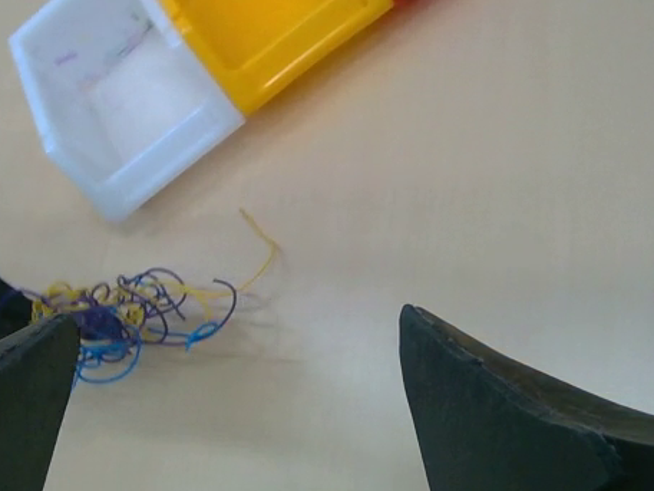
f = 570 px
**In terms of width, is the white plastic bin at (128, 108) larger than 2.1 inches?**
yes

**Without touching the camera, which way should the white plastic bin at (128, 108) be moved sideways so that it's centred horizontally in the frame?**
right

